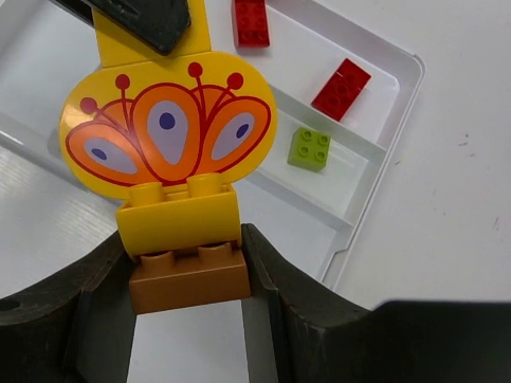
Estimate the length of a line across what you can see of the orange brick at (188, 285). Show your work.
True size ≈ 1.5 cm
Opposite edges: (184, 252), (192, 306)
Apparent size = √((192 - 184)² + (306 - 252)²) = 55 px
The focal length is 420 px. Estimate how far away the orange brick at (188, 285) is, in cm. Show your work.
Distance from the camera = focal length × true size / apparent size = 420 × 1.5 / 55 = 11.5 cm
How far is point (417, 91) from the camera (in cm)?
40.8
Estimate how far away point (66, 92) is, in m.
0.39
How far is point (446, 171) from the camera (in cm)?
42.2
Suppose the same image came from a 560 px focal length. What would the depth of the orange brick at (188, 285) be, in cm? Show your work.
Distance from the camera = focal length × true size / apparent size = 560 × 1.5 / 55 = 15.3 cm
